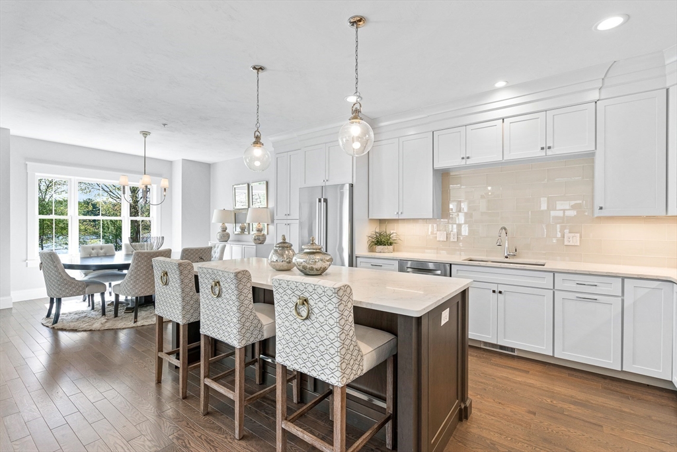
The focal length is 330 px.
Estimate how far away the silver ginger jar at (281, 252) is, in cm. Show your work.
Opposite edges: (282, 234), (282, 271)
True size ≈ 28.2 cm
Size in pixels = 271 - 234 = 37 px
Depth = focal length * true size / size in pixels = 330 * 28.2 / 37 = 251.5 cm
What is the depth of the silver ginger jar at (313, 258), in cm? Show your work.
Opposite edges: (322, 246), (298, 270)
True size ≈ 23.1 cm
Size in pixels = sqrt((322 - 298)^2 + (270 - 246)^2) = 34 px
Depth = focal length * true size / size in pixels = 330 * 23.1 / 34 = 224.2 cm
